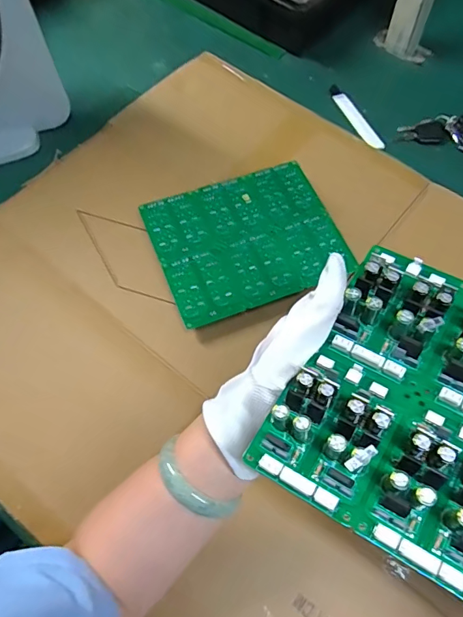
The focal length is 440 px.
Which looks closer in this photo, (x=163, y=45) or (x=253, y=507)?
(x=253, y=507)

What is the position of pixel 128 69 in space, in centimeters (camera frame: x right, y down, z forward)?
(-15.7, -36.4, 71.9)

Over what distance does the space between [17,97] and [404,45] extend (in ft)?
1.844

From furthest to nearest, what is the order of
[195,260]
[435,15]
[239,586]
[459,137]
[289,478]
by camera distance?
[435,15]
[459,137]
[195,260]
[239,586]
[289,478]

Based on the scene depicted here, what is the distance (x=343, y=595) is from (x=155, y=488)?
8.02 inches

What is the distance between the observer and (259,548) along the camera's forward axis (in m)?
0.373

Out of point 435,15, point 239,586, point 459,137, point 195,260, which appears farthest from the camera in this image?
point 435,15

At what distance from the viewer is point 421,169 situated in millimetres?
600

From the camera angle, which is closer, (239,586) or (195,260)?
(239,586)

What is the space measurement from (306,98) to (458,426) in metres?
0.569

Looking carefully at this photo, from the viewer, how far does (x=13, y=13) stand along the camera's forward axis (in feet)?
1.694

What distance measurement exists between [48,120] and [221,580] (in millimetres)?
613

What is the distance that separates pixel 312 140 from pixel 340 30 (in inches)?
9.08

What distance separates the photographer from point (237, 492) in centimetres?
30.5

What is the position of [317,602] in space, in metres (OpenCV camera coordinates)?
(0.075, 0.258, 0.359)

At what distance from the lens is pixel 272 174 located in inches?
22.29

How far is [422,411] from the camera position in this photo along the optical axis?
24.9cm

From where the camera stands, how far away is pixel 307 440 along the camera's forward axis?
248 millimetres

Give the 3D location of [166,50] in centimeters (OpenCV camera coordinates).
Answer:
(-10.0, -40.0, 73.2)

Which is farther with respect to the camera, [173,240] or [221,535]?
[173,240]

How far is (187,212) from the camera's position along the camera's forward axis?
0.536 m

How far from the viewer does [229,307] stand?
47.7cm

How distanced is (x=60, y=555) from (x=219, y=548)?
0.444 ft
